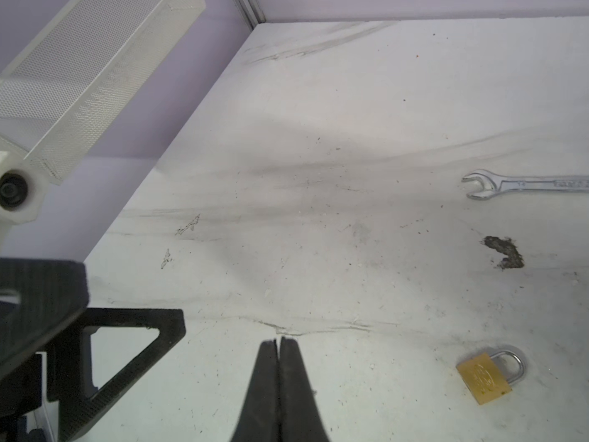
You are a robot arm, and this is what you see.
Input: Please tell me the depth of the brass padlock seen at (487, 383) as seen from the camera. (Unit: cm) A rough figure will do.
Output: 20
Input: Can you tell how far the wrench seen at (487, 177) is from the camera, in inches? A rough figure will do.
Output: 11
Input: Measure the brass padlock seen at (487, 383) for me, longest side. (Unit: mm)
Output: 45
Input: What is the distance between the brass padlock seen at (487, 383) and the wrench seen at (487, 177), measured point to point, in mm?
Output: 165
